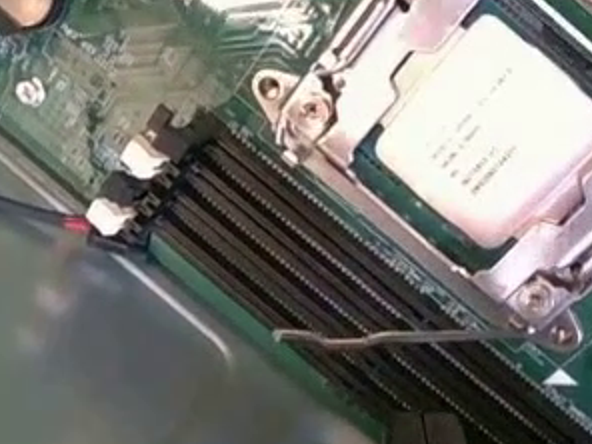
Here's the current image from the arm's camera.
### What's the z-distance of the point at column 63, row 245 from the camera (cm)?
Approximately 21.6 centimetres.

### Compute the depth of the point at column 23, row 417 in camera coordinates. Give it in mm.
172 millimetres from the camera.

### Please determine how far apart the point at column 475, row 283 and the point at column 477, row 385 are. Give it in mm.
I'd say 34 millimetres.

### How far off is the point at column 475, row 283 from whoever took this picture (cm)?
That's 18.9 centimetres.

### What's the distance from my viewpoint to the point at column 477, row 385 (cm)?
Close to 20.6 centimetres.

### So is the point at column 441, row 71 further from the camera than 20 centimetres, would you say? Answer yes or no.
No.

